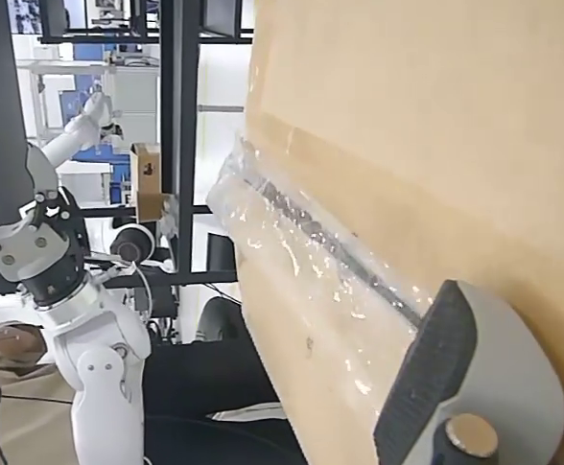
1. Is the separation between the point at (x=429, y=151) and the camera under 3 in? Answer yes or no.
No.
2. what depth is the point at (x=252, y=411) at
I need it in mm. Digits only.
969
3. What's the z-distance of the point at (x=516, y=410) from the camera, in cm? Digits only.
8.2
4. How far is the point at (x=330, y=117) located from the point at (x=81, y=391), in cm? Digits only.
45.1
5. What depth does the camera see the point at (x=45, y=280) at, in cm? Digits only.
44.4
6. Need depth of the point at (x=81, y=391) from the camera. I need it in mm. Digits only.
499
